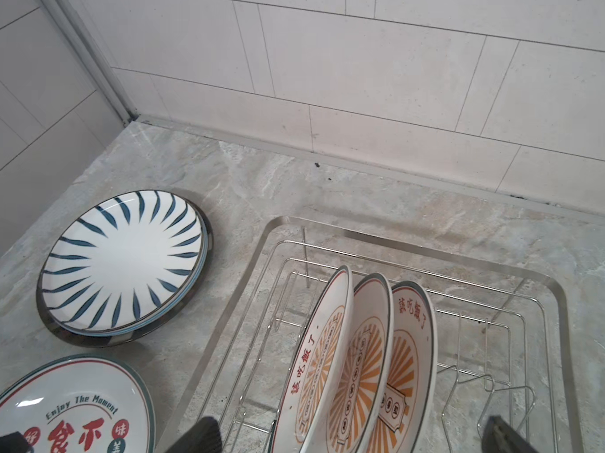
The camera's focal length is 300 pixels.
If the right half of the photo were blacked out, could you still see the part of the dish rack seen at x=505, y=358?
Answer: No.
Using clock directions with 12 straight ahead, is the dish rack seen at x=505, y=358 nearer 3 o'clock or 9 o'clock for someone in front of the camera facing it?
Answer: 9 o'clock.
